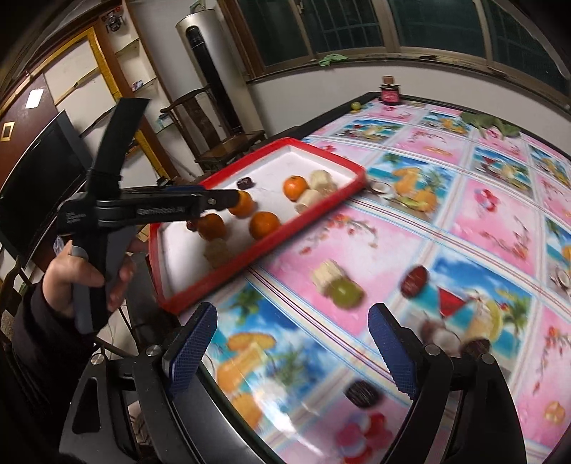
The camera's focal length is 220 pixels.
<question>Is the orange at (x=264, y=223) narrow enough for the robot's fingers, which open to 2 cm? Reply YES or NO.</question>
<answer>NO</answer>
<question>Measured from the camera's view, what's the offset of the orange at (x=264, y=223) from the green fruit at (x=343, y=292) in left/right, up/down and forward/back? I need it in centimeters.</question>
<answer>7.1 cm to the left, then 6.2 cm up, then 6.9 cm forward</answer>
